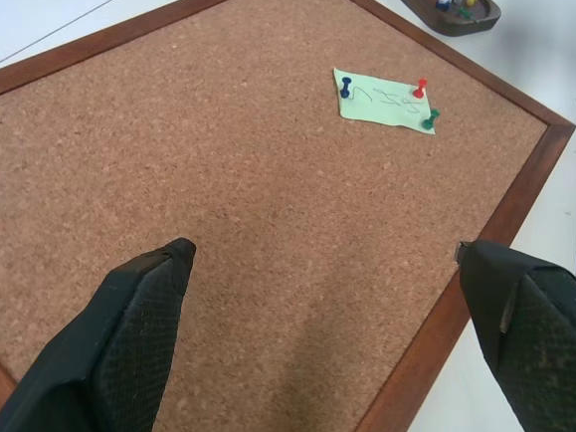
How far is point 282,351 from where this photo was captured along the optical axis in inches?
6.93

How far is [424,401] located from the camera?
0.583ft

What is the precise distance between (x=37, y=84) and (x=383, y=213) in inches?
8.63

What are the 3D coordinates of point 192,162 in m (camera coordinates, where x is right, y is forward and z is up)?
(-0.054, 0.223, 0.030)

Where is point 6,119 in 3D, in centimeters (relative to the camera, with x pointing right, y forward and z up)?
(-15.6, 21.6, 5.3)

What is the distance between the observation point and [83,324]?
0.211 feet

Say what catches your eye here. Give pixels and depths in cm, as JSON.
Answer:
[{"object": "dark brown tray", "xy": [450, 3], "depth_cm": 38.0}]

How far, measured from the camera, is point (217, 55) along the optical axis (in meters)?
0.278

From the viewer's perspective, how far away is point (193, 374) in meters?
0.164

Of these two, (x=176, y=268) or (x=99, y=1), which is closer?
(x=176, y=268)

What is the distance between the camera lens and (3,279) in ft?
0.562

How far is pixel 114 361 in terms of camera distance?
6.1 cm

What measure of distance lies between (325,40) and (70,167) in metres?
0.212

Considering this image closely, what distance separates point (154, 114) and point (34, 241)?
99 mm

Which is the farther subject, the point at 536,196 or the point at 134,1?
the point at 134,1

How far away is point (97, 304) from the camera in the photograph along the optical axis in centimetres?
6.9

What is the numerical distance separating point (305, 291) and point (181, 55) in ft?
0.611

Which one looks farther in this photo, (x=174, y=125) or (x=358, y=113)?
(x=358, y=113)
